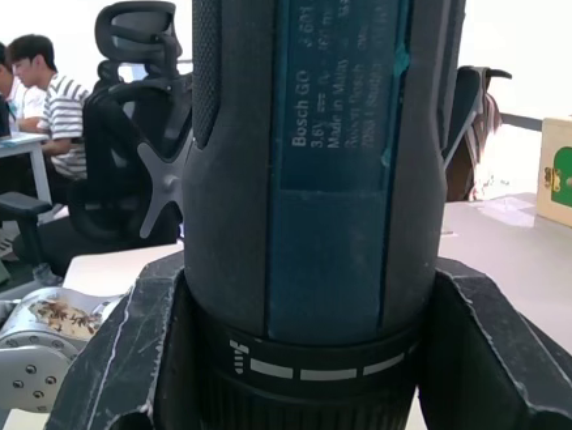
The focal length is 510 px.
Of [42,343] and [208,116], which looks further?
[42,343]

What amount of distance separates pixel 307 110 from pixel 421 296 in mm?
31

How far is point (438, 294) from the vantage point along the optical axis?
0.078 meters

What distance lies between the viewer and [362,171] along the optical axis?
6.2 cm

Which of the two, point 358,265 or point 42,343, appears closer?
point 358,265

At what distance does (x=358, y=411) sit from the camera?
7.4 cm

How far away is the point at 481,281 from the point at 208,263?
3.9 cm

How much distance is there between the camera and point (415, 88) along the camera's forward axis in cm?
6.1

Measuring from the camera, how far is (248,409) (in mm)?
75

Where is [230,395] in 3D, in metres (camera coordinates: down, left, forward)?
(0.026, 0.008, 0.076)

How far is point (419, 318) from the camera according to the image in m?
0.075

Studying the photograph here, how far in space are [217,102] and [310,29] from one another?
0.014 metres

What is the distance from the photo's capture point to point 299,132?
0.200ft

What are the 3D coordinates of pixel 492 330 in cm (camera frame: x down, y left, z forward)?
(1.4, -2.6, 6.6)

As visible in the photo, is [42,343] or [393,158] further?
[42,343]

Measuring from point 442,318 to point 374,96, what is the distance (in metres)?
0.035

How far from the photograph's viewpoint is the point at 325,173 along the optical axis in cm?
6.2

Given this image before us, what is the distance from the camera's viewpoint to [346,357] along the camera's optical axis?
0.227ft

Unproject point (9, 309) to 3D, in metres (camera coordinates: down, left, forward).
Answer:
(0.055, 0.162, 0.296)
